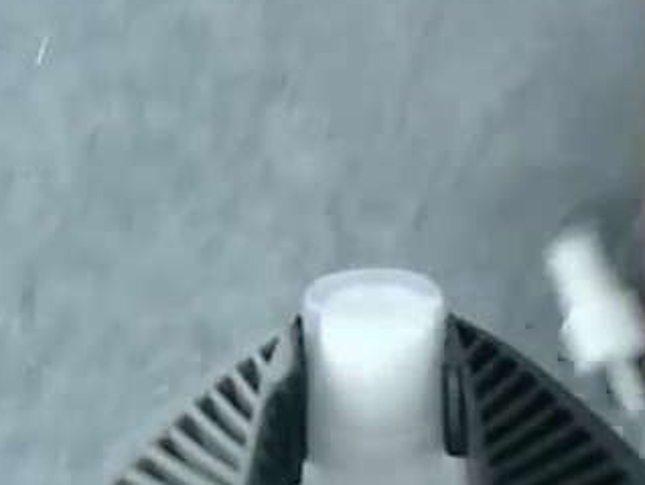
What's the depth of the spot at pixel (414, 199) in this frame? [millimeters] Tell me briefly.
295 millimetres from the camera.
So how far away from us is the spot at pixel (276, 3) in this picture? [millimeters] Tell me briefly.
About 329 millimetres.
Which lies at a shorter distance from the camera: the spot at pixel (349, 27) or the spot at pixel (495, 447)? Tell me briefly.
The spot at pixel (495, 447) is closer to the camera.
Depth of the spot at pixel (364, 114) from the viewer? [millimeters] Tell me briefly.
Looks like 309 millimetres.
